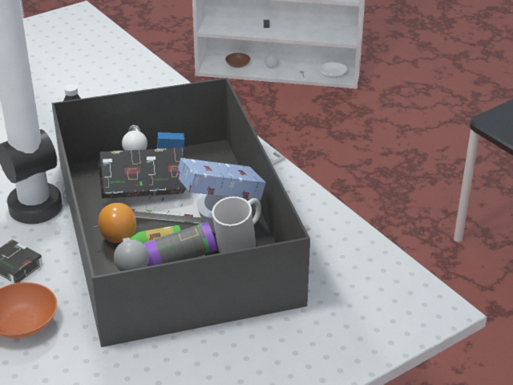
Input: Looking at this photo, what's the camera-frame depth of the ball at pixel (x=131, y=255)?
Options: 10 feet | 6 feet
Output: 6 feet
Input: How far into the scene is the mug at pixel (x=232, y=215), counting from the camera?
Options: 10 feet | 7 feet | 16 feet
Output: 7 feet
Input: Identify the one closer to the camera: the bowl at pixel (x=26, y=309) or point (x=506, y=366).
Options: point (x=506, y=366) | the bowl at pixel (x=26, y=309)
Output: the bowl at pixel (x=26, y=309)
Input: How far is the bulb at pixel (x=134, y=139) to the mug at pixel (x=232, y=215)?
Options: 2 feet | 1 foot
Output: 1 foot
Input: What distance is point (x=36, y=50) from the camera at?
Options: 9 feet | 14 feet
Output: 9 feet
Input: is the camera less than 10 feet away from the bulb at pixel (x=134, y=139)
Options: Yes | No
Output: Yes
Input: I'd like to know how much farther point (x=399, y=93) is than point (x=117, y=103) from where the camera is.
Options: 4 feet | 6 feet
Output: 6 feet
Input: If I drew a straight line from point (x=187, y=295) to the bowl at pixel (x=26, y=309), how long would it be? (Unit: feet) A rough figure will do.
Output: 1 foot
